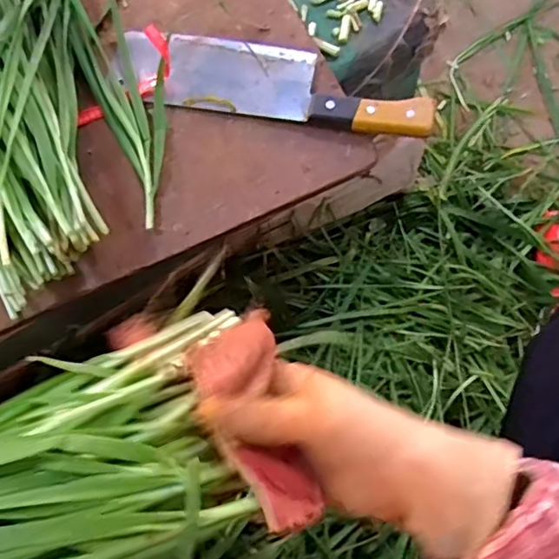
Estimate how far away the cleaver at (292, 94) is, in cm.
45.4
